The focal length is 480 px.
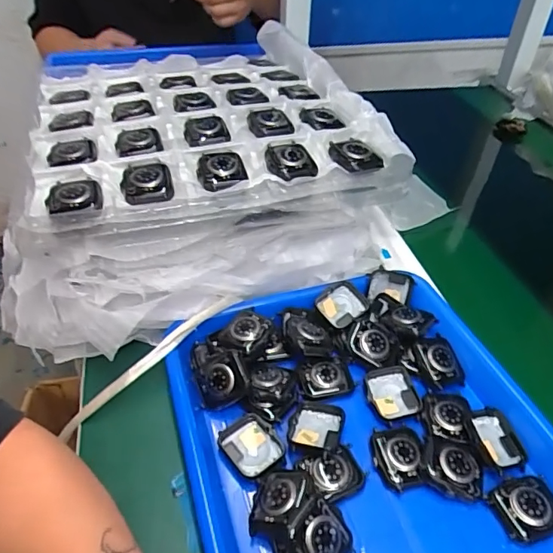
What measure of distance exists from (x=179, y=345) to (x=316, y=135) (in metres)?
0.219

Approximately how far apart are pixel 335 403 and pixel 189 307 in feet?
0.475

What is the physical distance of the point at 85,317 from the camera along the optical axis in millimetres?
370

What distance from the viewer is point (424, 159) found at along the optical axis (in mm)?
1079

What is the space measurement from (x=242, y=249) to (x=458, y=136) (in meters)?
0.791

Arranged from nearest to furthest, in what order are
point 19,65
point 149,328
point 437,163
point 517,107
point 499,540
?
point 499,540
point 149,328
point 517,107
point 437,163
point 19,65

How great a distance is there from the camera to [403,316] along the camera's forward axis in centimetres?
42.1

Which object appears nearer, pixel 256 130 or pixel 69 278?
pixel 69 278

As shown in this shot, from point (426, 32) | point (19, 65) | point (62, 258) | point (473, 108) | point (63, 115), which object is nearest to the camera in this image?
point (62, 258)

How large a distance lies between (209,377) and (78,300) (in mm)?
117

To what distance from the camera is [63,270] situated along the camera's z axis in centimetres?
37.1

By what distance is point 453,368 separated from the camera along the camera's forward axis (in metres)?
0.391

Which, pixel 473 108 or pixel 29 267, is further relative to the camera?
pixel 473 108

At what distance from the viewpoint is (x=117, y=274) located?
38.8 cm

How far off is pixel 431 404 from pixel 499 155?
0.741 m

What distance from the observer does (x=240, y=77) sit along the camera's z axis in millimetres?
544

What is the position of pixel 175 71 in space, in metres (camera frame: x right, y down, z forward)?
(-0.115, -0.232, 0.544)

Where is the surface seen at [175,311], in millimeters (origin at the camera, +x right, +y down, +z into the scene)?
(-85, 30, 404)

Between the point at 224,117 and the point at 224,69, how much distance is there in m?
0.149

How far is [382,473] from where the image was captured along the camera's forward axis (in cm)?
33.1

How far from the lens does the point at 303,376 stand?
15.27 inches

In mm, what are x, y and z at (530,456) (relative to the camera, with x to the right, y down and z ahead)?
(183, 129, 344)
